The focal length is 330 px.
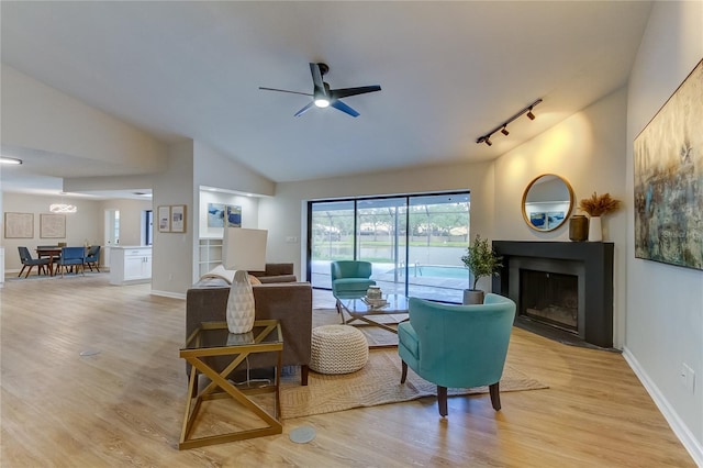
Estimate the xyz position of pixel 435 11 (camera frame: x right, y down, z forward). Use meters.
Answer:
(0.69, -1.82, 2.73)

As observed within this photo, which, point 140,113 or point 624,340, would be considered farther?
point 140,113

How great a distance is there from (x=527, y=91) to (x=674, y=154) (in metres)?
1.78

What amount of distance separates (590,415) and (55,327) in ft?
19.5

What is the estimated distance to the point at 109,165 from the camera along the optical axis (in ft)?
19.9

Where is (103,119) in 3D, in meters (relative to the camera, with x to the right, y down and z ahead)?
(-4.20, -1.95, 5.66)

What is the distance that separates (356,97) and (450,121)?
4.34 ft

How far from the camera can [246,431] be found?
209 cm

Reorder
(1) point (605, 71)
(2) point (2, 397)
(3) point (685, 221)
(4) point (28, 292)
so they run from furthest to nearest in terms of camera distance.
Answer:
1. (4) point (28, 292)
2. (1) point (605, 71)
3. (2) point (2, 397)
4. (3) point (685, 221)

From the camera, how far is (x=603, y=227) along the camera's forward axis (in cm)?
378

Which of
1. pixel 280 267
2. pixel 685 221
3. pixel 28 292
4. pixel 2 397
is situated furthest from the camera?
pixel 28 292

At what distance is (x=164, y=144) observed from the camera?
6.54 metres

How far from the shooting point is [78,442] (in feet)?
6.61

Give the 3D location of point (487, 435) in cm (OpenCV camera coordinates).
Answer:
(85, 126, 209)

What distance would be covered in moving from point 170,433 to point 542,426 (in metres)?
2.39

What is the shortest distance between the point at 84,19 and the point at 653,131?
548 centimetres

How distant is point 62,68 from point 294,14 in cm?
372

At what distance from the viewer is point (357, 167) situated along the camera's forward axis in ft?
21.2

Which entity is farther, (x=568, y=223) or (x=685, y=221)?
(x=568, y=223)

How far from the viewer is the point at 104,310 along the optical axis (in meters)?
5.42

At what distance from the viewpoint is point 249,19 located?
3137mm

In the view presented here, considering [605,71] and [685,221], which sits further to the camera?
[605,71]

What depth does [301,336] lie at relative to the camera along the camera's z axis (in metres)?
2.74
